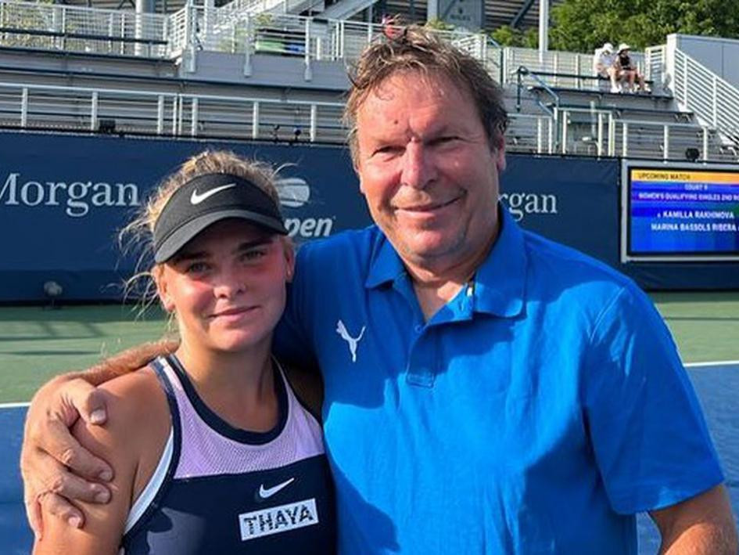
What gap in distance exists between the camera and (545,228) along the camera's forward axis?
50.1 ft

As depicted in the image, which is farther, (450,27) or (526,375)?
(450,27)

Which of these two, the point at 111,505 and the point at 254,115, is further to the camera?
the point at 254,115

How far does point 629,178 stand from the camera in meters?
15.9

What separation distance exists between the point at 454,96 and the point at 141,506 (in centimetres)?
98

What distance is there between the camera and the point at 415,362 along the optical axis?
171 cm

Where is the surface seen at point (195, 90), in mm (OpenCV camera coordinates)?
(-3933, -4216, 19609)

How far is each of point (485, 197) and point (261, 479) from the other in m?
0.72

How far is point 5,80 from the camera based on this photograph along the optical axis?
18.3 metres

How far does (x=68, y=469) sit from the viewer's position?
157 centimetres

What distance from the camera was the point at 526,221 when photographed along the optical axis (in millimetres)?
15128

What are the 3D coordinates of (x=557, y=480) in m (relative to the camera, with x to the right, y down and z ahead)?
(0.35, 0.37, 1.59)

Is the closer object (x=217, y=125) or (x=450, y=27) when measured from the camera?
(x=217, y=125)

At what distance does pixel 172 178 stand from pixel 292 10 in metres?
26.5

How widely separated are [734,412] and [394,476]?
5540 millimetres

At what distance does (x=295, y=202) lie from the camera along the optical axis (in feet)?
44.4

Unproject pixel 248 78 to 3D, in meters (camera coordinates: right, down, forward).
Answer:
(-2.96, -4.84, 21.20)

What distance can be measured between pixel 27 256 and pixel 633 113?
53.7 feet

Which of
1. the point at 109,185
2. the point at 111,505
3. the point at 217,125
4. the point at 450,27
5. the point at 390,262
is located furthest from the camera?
the point at 450,27

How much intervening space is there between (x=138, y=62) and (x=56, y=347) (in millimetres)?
13096

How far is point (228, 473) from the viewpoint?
1.68m

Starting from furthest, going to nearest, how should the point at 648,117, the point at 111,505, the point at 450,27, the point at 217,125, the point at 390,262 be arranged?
the point at 450,27 > the point at 648,117 > the point at 217,125 > the point at 390,262 > the point at 111,505

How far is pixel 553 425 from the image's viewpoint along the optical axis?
1584 millimetres
